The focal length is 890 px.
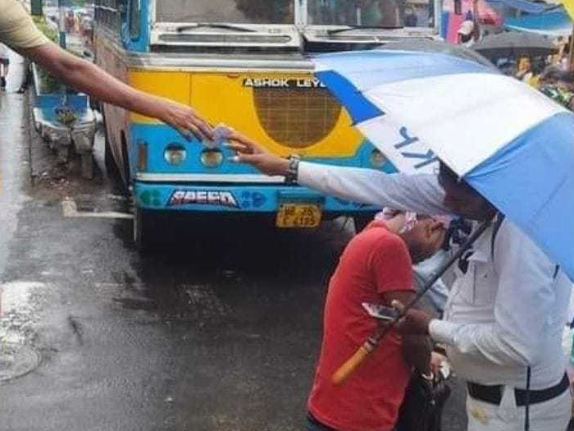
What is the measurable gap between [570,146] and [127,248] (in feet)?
18.7

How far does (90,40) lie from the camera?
14.3m

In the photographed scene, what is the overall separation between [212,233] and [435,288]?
14.5ft

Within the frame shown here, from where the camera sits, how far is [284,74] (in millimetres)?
6510

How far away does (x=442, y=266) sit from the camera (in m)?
3.04

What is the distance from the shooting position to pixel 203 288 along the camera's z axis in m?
6.75

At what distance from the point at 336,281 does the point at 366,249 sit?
0.19 metres

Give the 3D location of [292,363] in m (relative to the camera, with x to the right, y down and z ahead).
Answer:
(0.03, 0.89, 5.44)

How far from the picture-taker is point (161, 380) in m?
5.11

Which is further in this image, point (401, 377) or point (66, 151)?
point (66, 151)

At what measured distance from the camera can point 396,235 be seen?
3102mm

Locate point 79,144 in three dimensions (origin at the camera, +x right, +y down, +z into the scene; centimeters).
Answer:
(-250, -85, 1060)

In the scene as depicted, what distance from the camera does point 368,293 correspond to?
3.06 meters

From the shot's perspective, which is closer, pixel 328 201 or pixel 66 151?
pixel 328 201

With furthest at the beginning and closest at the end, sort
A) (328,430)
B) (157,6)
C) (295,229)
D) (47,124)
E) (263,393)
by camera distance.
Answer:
(47,124)
(295,229)
(157,6)
(263,393)
(328,430)

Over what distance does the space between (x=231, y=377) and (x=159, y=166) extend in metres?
1.97

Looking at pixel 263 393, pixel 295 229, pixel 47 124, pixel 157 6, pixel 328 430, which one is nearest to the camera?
pixel 328 430

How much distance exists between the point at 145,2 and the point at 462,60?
12.2ft

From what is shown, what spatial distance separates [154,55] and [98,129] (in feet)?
20.7

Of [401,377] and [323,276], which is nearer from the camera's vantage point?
[401,377]

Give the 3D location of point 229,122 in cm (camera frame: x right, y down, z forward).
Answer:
(-42, -67, 649)

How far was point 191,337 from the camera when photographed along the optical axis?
5.77 metres

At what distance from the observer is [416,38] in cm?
693
